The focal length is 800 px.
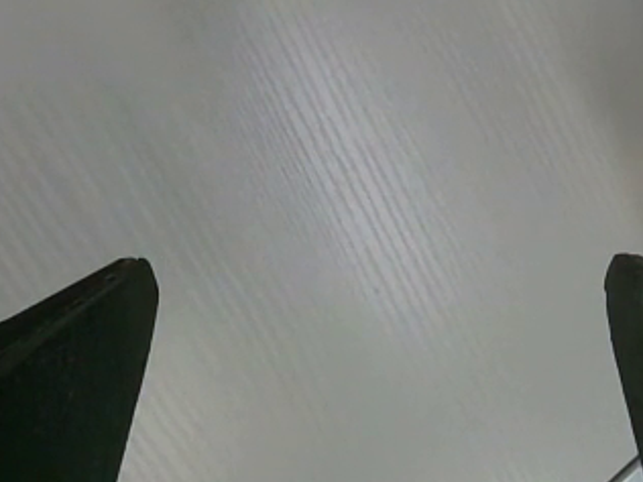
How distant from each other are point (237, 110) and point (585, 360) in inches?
7.46

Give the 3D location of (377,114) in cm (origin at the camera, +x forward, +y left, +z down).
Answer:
(30.7, -2.2, -4.9)

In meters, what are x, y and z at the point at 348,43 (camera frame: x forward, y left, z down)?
(0.301, -0.011, -0.076)

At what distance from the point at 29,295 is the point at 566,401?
225mm

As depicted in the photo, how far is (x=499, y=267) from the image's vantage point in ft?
1.091

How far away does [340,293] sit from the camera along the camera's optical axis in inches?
12.14

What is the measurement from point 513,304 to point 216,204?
13.4cm

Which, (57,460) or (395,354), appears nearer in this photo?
(57,460)

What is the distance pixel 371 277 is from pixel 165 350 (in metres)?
0.082

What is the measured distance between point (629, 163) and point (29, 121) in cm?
25.2

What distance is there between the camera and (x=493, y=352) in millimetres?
334

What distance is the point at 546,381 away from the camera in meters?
0.345

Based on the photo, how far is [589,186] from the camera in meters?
0.345

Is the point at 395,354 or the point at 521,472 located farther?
the point at 521,472

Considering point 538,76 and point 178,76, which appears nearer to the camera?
point 178,76

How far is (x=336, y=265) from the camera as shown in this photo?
0.307 m

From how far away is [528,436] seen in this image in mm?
344

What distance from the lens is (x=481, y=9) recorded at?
32.0cm

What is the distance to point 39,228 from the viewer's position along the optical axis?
270 millimetres

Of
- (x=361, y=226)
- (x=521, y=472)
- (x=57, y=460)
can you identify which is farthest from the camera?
(x=521, y=472)

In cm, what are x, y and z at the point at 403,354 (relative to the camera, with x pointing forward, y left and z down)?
(32.0, -3.3, 4.5)

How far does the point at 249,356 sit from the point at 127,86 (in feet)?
0.349

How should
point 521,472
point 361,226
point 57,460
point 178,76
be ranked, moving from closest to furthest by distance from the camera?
point 57,460 → point 178,76 → point 361,226 → point 521,472
